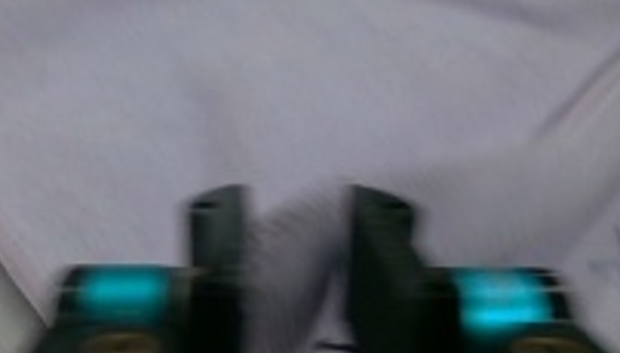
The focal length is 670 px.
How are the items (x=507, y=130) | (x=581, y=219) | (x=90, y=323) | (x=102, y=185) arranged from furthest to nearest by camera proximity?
(x=507, y=130)
(x=581, y=219)
(x=102, y=185)
(x=90, y=323)

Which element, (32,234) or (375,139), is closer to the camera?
(32,234)

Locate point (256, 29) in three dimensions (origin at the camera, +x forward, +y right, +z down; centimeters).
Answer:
(23.6, -2.0, -5.1)

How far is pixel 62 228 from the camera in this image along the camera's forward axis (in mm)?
147

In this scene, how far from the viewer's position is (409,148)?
21.7 cm

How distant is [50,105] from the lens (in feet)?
0.567

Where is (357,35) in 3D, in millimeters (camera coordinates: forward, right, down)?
(258, 17, -53)

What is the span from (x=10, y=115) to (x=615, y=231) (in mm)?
195

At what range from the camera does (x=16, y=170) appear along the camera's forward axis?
15.4cm

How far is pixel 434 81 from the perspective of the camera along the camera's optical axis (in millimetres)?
251

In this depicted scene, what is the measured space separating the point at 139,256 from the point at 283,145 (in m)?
0.063

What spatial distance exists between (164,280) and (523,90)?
0.699 feet

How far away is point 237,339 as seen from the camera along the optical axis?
2.95 inches

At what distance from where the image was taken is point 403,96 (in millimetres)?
238

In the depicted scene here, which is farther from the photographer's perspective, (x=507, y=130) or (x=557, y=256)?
(x=507, y=130)

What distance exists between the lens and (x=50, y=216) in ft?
0.488

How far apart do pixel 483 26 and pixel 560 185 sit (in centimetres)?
11.6

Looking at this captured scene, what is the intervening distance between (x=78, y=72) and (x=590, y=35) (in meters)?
0.228

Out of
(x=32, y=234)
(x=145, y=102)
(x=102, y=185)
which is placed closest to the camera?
(x=32, y=234)

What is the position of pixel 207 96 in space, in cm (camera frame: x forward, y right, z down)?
(20.1, -3.2, -2.4)

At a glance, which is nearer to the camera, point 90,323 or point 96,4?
point 90,323

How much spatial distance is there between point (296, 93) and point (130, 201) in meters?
0.076

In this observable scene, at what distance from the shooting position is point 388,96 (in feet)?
0.773
